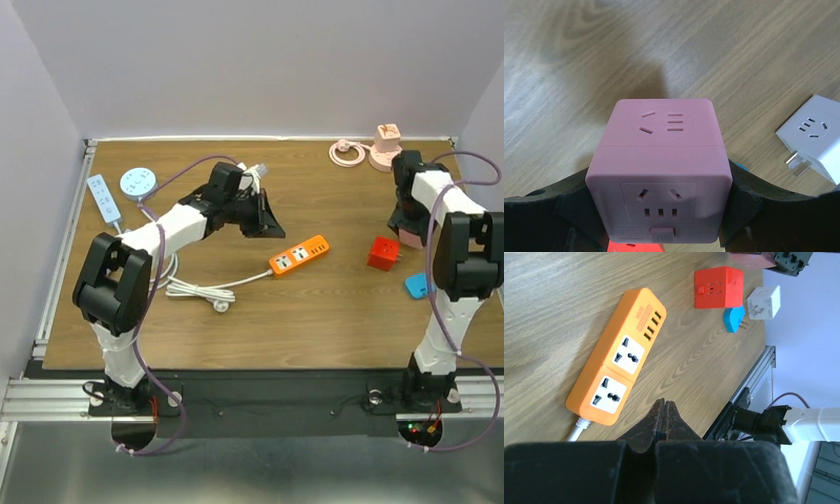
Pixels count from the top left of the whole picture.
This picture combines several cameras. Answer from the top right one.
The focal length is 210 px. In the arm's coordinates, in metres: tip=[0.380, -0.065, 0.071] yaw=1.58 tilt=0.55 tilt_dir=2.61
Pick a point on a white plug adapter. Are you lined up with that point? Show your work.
White plug adapter: pixel (816, 135)
Spot straight below the gripper: (665, 154)
Error right in the image ≈ 0.151 m
Error up in the image ≈ -0.010 m (measured in the arm's xy plane; from this camera angle, the point appears above the landing spot)
Image right, in the arm's axes = (cos(yaw), sin(yaw)) = (cos(1.58), sin(1.58)) = (-0.009, 1.000)
Image up, in the arm's axes = (-sin(yaw), cos(yaw)) = (-1.000, -0.009)
Move = error right × image right + error up × image up = 0.151 × (-0.009, 1.000) + (-0.010) × (-1.000, -0.009) = (0.009, 0.151) m
Goal = tip + move = (0.380, -0.065) + (0.009, 0.151) = (0.389, 0.086) m
Length of the move = √(0.009² + 0.151²) = 0.151 m
Lined up (within 0.02 m)? 0.151 ≥ 0.02, so no
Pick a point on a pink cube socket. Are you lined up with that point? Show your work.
Pink cube socket: pixel (661, 157)
Spot straight below the gripper: (665, 154)
Error right in the image ≈ -0.016 m
Error up in the image ≈ 0.031 m
Image right, in the arm's axes = (cos(yaw), sin(yaw)) = (cos(1.58), sin(1.58)) = (-0.009, 1.000)
Image up, in the arm's axes = (-sin(yaw), cos(yaw)) = (-1.000, -0.009)
Move = error right × image right + error up × image up = -0.016 × (-0.009, 1.000) + 0.031 × (-1.000, -0.009) = (-0.031, -0.016) m
Goal = tip + move = (0.380, -0.065) + (-0.031, -0.016) = (0.349, -0.081) m
Length of the move = √((-0.031)² + (-0.016)²) = 0.035 m
Lined up (within 0.02 m)? 0.035 ≥ 0.02, so no
